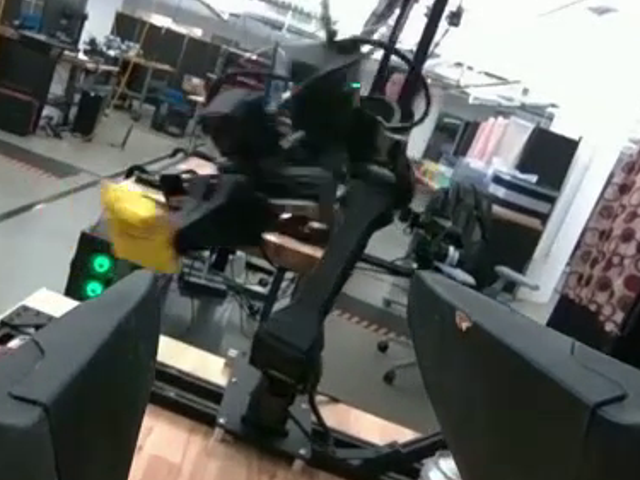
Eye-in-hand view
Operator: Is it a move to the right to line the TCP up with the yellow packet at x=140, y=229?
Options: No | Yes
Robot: No
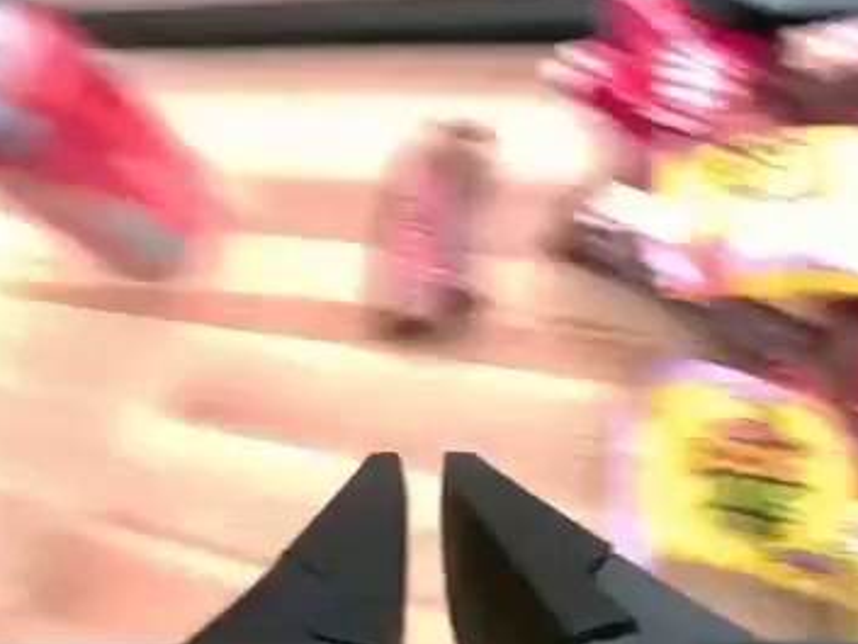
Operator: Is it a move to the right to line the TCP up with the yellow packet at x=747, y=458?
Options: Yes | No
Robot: Yes
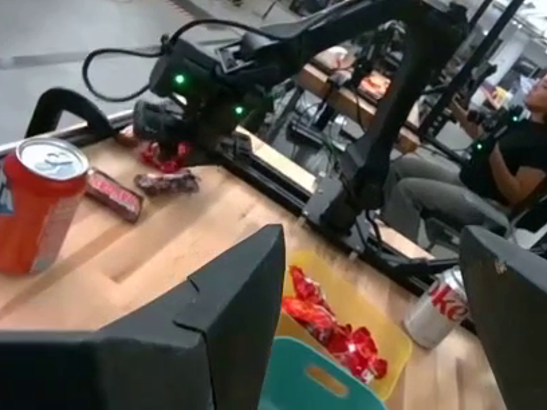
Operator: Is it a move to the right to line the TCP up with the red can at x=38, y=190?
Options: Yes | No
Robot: No
